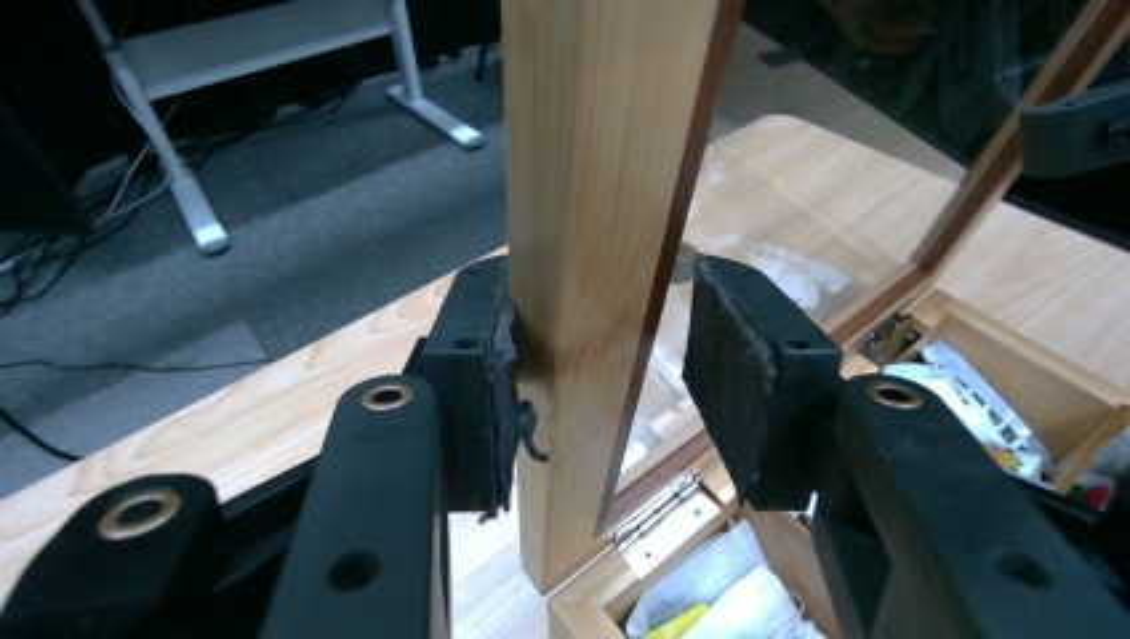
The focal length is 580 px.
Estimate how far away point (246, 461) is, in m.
0.291
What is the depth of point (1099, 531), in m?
0.064
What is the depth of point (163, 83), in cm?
147.6
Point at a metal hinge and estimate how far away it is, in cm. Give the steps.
Pixel: (680, 509)
Edge pixels: (624, 558), (703, 490)
Apparent span = sqrt((703 - 624)^2 + (558 - 490)^2) = 104 px
Actual span ≈ 3.6 cm
Depth = focal length * actual span / apparent span = 580 * 3.6 / 104 = 20.1 cm
